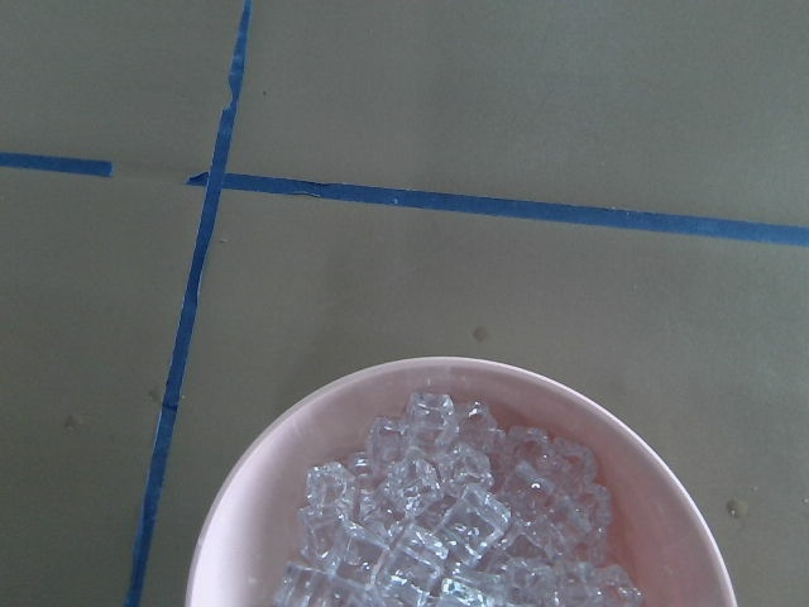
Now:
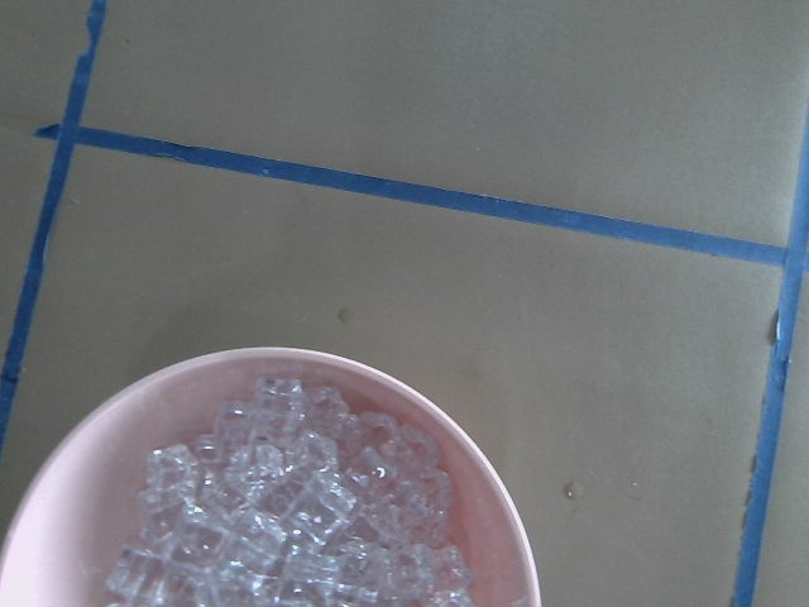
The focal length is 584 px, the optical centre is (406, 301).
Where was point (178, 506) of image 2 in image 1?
[337, 522]
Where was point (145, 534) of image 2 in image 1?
[306, 551]
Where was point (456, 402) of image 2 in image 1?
hidden
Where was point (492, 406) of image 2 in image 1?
[639, 420]
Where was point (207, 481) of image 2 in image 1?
[365, 496]
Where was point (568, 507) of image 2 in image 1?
[731, 526]
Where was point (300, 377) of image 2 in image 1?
[448, 392]
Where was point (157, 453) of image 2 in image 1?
[316, 469]
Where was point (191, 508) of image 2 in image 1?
[350, 525]
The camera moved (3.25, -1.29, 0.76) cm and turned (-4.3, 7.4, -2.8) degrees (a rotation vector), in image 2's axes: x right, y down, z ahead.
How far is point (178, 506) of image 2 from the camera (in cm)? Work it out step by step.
In image 1: (337, 522)
Lens distortion: small
Corrected for the turn = (337, 522) rotated by (4.3, -7.4, 2.8) degrees = (252, 473)
Parallax in x = 252 − 178 = 74 px
Pixels from centre = 252 − 406 = -154 px
Depth = (focal length × move right − pixels from centre × move ahead) / parallax = (584 × 3.25 − (-154) × 0.76) / 74 = (1898 − (-117.04)) / 74 = 2015.04 / 74 = 27.2 cm
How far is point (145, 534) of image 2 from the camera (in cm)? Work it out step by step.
In image 1: (306, 551)
Lens distortion: small
Corrected for the turn = (306, 551) rotated by (4.3, -7.4, 2.8) degrees = (219, 501)
Parallax in x = 219 − 145 = 74 px
Pixels from centre = 219 − 406 = -187 px
Depth = (focal length × move right − pixels from centre × move ahead) / parallax = (584 × 3.25 − (-187) × 0.76) / 74 = (1898 − (-142.12)) / 74 = 2040.12 / 74 = 27.6 cm
